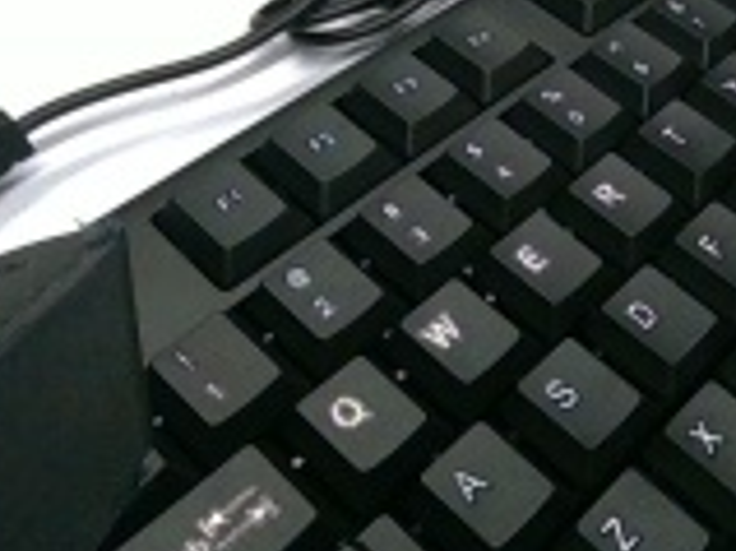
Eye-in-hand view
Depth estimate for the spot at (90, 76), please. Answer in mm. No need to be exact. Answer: 212
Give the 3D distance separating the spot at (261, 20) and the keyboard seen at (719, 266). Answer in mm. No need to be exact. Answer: 113
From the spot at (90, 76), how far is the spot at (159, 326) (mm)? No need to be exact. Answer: 79
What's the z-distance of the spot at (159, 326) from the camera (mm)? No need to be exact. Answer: 154
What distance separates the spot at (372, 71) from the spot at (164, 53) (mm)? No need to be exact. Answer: 57
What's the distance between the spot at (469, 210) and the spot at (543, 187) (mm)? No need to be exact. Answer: 13
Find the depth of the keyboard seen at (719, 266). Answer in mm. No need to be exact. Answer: 154
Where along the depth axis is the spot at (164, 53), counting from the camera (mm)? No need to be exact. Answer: 216
